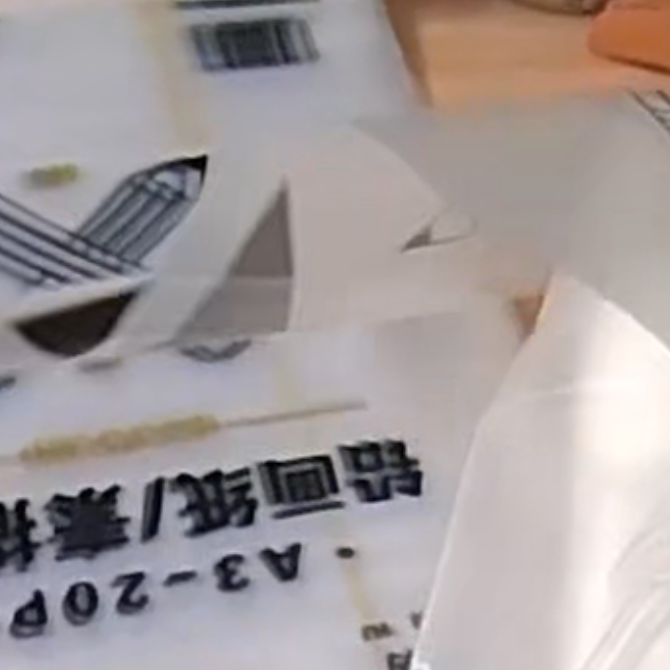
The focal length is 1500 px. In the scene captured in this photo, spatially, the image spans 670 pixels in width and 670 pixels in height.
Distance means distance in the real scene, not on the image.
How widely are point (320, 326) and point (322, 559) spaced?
114 millimetres

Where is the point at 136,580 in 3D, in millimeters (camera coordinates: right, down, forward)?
(-68, 84, 515)

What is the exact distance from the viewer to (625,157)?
405 millimetres

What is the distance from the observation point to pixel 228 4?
0.733m

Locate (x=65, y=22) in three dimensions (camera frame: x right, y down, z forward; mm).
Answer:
(-125, -145, 706)

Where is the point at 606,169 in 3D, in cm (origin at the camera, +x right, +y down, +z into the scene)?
(7.5, -4.6, 41.1)

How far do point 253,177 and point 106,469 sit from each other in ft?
0.550

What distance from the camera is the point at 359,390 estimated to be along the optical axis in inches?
22.91

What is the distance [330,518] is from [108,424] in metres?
0.090

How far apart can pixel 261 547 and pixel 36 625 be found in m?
0.081

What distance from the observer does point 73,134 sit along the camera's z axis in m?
0.664

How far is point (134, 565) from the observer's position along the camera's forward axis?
1.704 ft

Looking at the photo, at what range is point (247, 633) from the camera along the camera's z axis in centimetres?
50.6

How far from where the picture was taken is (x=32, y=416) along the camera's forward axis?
55.9 centimetres

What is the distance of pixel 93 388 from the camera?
0.570 m

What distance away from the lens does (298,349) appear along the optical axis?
1.958 ft
